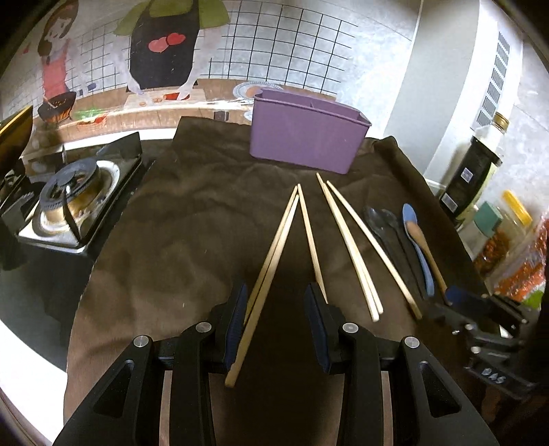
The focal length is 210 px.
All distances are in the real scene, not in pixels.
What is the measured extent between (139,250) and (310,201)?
0.218 metres

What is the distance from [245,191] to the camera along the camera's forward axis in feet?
0.889

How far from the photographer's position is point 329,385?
0.131 metres

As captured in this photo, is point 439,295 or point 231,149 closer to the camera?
point 439,295

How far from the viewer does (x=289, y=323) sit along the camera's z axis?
0.165 meters

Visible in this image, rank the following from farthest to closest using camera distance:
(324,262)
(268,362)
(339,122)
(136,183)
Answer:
(339,122)
(136,183)
(324,262)
(268,362)

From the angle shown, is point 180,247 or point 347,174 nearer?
point 180,247

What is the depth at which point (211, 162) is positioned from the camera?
11.70 inches

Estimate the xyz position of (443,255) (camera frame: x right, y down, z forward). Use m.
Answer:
(0.263, 0.037, 0.252)

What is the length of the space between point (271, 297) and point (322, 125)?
9.99 inches

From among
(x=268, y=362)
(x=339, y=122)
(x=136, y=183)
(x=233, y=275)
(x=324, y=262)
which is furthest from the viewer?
(x=339, y=122)

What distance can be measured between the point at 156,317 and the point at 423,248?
1.092 feet

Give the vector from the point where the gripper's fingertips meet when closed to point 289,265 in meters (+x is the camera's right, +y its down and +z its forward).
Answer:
(0.014, -0.001, 0.075)

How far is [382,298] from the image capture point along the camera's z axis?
0.194 m

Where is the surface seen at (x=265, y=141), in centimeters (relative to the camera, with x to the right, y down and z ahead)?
(-1.6, -14.4, 31.6)

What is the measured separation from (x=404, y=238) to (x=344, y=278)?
5.37 inches

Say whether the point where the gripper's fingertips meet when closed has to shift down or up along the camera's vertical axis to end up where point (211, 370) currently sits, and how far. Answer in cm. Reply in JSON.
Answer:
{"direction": "down", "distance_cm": 1.8}

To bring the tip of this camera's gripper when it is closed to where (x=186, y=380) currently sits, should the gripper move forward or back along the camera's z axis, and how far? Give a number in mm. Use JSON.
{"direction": "back", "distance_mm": 82}

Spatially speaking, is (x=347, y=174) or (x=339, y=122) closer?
(x=339, y=122)

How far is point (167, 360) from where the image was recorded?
6.2 centimetres

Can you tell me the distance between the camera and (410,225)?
0.275 metres

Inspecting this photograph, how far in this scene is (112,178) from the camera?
24.6 cm

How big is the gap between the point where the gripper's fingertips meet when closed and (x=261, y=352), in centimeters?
6.1

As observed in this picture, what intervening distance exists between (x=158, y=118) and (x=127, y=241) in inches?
14.01

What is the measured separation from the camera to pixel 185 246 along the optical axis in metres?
0.197

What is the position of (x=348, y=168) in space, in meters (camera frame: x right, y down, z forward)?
(0.131, -0.112, 0.350)

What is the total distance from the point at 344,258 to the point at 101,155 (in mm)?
377
